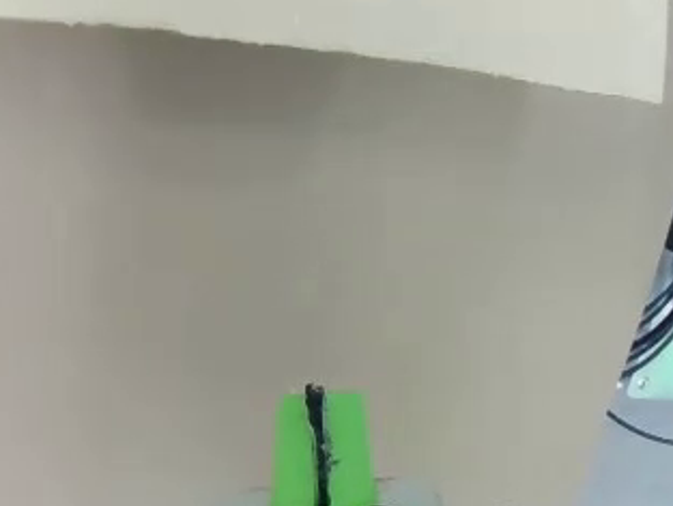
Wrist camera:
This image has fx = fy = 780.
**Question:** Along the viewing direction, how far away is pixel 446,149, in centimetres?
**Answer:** 40.3 centimetres

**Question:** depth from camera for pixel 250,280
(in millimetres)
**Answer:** 416 millimetres

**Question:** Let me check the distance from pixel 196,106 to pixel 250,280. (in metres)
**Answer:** 0.099 metres

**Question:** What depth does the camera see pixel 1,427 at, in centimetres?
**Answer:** 43.3 centimetres

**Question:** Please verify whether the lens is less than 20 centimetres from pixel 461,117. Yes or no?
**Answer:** no

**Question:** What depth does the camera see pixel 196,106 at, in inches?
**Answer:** 14.8 inches

